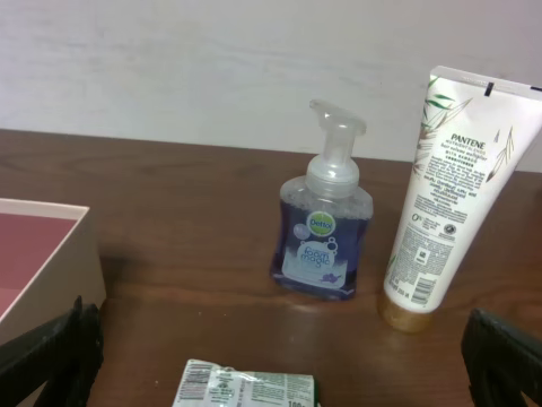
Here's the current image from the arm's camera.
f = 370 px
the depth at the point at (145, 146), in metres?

around 0.587 m

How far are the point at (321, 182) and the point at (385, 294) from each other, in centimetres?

around 12.1 cm

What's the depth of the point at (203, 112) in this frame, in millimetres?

around 579 mm

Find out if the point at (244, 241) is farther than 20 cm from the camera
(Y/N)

Y

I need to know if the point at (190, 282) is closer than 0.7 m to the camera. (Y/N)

Y

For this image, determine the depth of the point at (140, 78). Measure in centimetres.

around 55.1 cm

